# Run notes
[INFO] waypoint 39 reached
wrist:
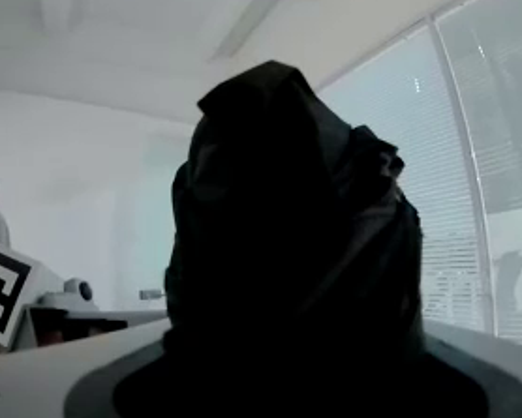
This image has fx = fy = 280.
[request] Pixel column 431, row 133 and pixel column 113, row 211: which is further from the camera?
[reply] pixel column 113, row 211
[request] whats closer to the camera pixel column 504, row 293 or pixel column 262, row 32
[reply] pixel column 504, row 293
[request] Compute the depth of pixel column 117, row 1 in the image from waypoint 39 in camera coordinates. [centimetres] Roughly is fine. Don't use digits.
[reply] two hundred thirteen centimetres
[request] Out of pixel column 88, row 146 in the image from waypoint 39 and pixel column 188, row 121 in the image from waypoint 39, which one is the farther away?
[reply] pixel column 188, row 121 in the image from waypoint 39
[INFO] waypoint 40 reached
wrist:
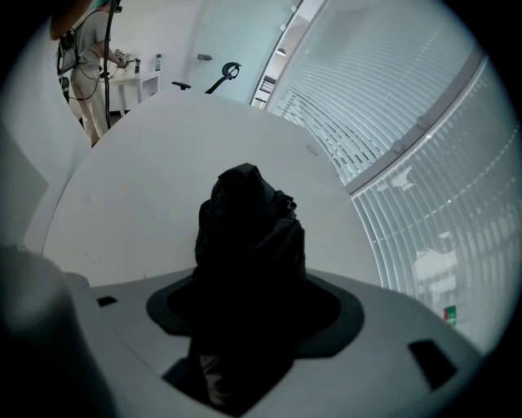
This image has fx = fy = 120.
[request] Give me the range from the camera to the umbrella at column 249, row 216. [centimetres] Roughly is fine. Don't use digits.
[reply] eight centimetres
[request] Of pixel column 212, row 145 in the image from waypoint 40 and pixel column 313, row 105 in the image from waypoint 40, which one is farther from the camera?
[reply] pixel column 313, row 105 in the image from waypoint 40
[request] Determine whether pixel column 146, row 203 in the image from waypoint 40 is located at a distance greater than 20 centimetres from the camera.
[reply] no
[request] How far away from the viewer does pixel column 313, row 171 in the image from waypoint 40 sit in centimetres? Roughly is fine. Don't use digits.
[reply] thirty-one centimetres
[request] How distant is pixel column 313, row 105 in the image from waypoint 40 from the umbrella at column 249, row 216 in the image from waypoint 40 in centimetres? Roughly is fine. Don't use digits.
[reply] seventy-three centimetres
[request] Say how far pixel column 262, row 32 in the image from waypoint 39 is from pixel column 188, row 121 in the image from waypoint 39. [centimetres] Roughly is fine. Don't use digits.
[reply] one hundred seventeen centimetres
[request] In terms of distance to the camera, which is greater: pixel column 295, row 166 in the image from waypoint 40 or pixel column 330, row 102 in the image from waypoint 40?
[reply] pixel column 330, row 102 in the image from waypoint 40
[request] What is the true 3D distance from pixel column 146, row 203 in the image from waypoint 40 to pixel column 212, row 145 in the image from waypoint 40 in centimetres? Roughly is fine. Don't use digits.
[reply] fifteen centimetres
